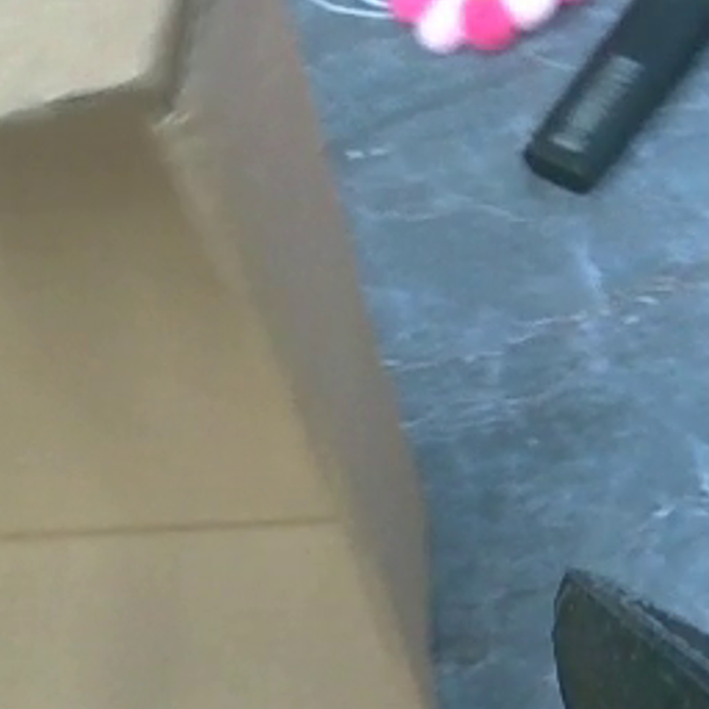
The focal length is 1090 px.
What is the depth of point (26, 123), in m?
0.128
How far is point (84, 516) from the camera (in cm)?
30.3
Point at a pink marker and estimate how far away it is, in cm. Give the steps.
Position in the image: (660, 34)
Edges: (623, 8), (693, 62)
Size in pixels = sqrt((693 - 623)^2 + (62 - 8)^2) = 88 px
Physical size: about 2.6 cm
Distance from the camera = focal length * physical size / size in pixels = 1090 * 2.6 / 88 = 32.2 cm
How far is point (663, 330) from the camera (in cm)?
28.8
